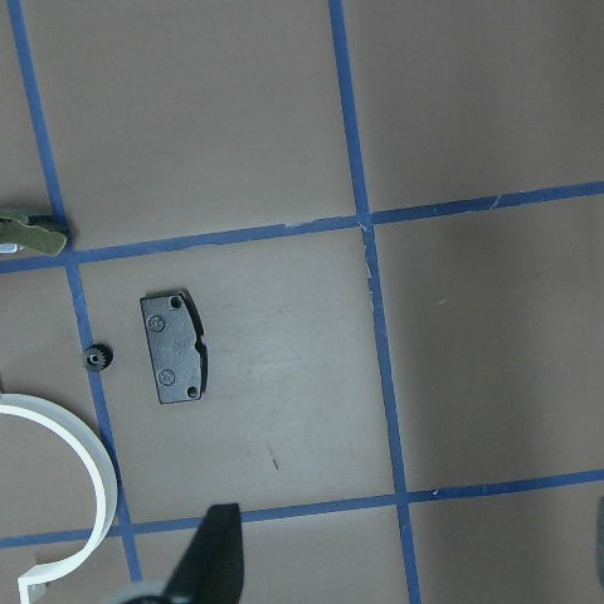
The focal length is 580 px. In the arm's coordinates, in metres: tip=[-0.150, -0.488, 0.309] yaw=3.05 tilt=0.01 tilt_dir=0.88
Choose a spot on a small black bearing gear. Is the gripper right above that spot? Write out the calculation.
Small black bearing gear: at (98, 355)
Where the gripper would land: (390, 327)
Error right in the picture ≈ -0.234 m
Error up in the picture ≈ -0.017 m
Picture right, in the arm's axes = (cos(yaw), sin(yaw)) = (cos(3.05), sin(3.05)) = (-0.996, 0.091)
Picture up, in the arm's axes = (-sin(yaw), cos(yaw)) = (-0.091, -0.996)
Move = error right * picture right + error up * picture up = -0.234 * (-0.996, 0.091) + (-0.017) * (-0.091, -0.996) = (0.235, -0.004) m
Goal = tip + move = (-0.150, -0.488) + (0.235, -0.004) = (0.085, -0.492) m
Length of the move = sqrt(0.235^2 + (-0.004)^2) = 0.235 m
Lined up (within 0.02 m)? 0.235 >= 0.02, so no
